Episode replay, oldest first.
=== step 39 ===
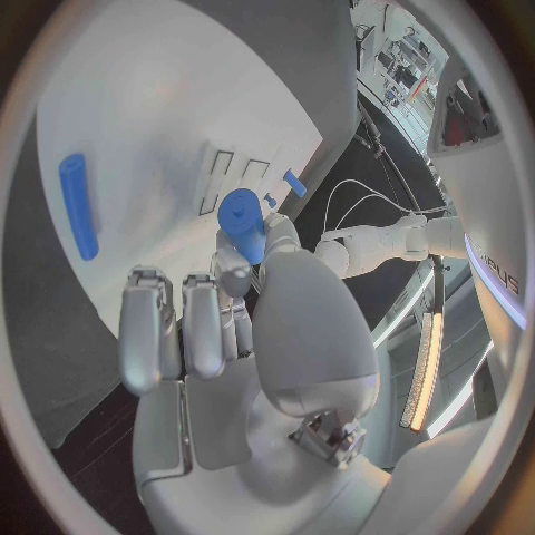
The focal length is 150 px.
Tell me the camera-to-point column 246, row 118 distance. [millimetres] It's 105 mm away.
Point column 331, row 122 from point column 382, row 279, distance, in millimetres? 1008 mm or so.
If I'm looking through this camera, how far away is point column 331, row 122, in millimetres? 234 mm from the camera.
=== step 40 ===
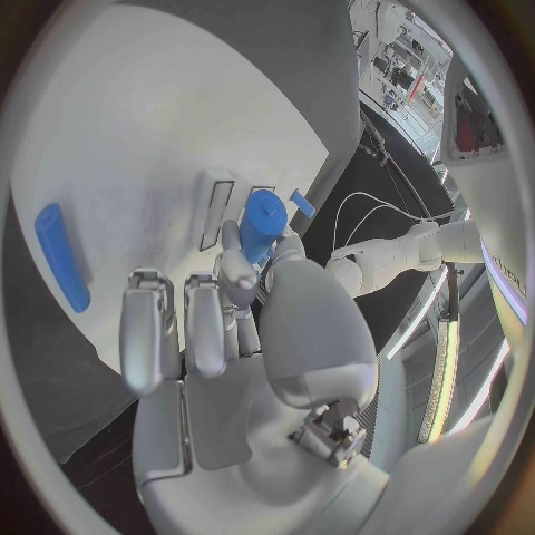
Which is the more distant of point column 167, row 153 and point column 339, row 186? I'd go with point column 339, row 186.
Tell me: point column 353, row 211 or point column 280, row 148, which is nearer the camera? Point column 280, row 148 is closer to the camera.
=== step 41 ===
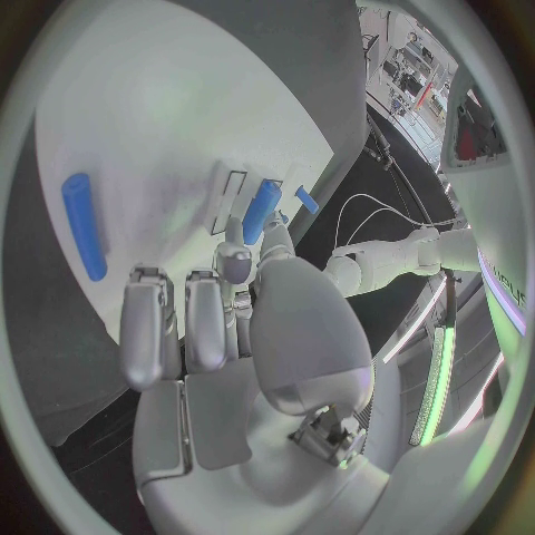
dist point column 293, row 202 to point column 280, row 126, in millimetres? Approximately 159 mm.
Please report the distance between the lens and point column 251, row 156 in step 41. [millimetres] It's about 118 mm away.
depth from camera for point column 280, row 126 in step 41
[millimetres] Estimated at 115 mm.
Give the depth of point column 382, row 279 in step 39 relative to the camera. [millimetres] Approximately 866 mm.
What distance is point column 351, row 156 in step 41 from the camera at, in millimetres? About 402 mm from the camera.
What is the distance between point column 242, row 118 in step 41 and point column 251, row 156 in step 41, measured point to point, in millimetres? I get 34 mm.
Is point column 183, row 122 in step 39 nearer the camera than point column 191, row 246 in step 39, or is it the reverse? Going with point column 183, row 122 in step 39.
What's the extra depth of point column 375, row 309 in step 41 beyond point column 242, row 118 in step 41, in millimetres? 779 mm.
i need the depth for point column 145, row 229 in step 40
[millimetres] Around 78 mm.
